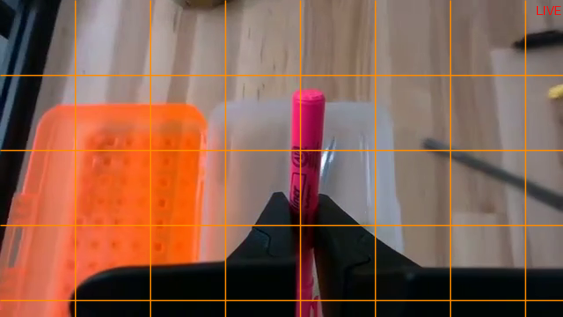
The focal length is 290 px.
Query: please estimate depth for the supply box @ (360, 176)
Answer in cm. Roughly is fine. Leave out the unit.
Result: 23
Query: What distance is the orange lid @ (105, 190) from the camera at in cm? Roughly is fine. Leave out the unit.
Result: 23
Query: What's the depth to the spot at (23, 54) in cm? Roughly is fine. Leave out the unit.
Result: 25
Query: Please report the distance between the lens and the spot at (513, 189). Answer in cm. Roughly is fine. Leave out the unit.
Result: 22
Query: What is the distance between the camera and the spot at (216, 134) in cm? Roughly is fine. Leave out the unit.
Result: 23
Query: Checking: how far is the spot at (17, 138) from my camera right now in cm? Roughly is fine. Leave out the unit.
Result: 24
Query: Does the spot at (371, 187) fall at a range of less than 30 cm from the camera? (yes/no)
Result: Yes
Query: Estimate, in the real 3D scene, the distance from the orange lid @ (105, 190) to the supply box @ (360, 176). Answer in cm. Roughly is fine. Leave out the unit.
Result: 21
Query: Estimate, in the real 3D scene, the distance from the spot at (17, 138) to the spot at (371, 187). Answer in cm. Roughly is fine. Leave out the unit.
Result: 30
